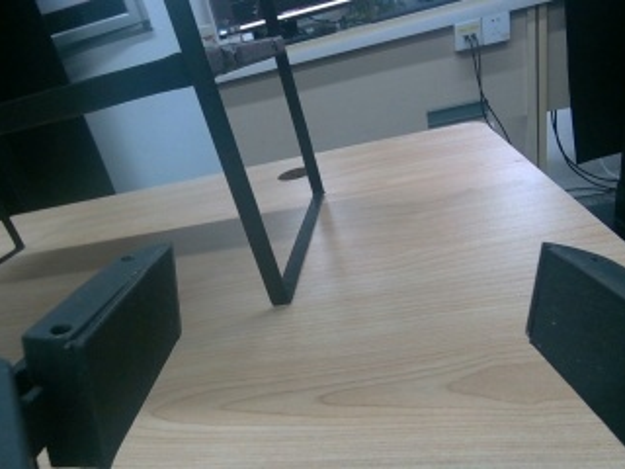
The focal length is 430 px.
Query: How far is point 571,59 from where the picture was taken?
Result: Looks like 1.19 metres.
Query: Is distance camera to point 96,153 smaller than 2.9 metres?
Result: Yes.
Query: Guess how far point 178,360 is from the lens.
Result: Roughly 0.24 metres from the viewpoint.
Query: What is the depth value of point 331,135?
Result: Its depth is about 1.68 metres.
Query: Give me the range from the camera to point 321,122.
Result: That's 1.66 metres.
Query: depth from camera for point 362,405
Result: I'd estimate 0.18 metres.
